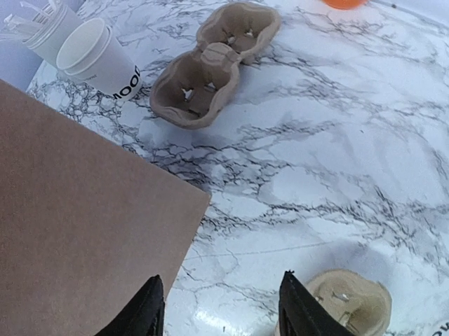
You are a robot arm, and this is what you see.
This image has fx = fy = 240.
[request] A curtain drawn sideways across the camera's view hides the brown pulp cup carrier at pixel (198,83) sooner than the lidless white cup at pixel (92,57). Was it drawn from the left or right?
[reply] right
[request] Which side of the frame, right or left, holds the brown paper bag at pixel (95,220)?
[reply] left
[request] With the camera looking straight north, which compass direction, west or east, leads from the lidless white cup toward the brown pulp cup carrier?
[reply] east
